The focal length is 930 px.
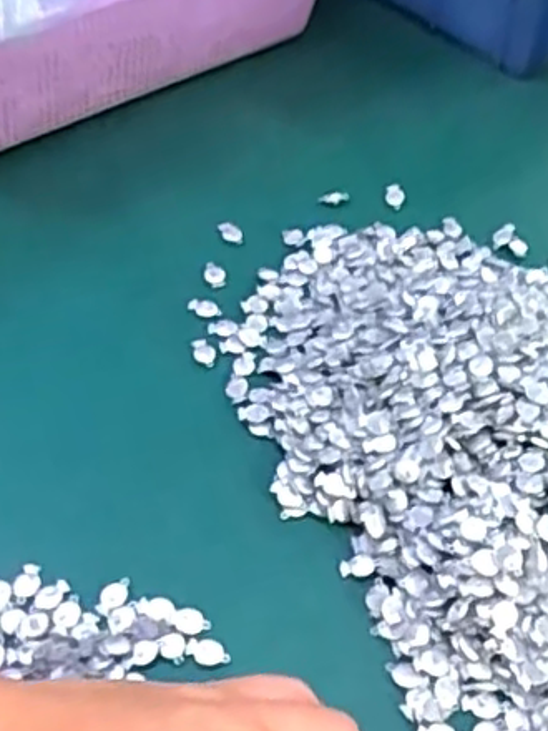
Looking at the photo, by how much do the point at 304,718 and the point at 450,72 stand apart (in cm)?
37.4

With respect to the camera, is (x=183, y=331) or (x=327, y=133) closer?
(x=183, y=331)

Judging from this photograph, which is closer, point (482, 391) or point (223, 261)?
point (482, 391)

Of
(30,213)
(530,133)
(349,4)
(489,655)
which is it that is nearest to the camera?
(489,655)

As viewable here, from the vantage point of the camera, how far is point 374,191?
0.447 m

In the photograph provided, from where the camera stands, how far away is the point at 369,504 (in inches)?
12.84

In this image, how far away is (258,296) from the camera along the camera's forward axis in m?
0.393

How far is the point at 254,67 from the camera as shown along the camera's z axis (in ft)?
1.664

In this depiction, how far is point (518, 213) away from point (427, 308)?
3.98 inches

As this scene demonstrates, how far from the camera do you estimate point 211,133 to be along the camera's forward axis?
1.572 ft

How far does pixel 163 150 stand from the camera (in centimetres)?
46.0

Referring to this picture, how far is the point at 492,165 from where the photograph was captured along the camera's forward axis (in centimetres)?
45.3

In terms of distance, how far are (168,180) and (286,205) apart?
0.190 ft

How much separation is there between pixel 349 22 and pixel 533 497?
1.064ft

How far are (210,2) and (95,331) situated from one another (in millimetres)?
171

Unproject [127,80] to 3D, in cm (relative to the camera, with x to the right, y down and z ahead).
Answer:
(-7.2, -14.0, 45.9)

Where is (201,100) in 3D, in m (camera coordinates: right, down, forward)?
(-0.038, -0.140, 0.492)

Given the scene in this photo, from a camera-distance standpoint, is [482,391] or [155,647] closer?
[155,647]

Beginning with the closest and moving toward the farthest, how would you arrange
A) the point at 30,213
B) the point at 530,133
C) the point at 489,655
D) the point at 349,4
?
the point at 489,655
the point at 30,213
the point at 530,133
the point at 349,4

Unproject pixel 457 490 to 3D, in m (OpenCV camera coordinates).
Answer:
(0.063, 0.043, 0.316)

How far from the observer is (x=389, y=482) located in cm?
32.6

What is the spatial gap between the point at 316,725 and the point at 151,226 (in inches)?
9.77

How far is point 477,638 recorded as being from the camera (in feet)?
0.966
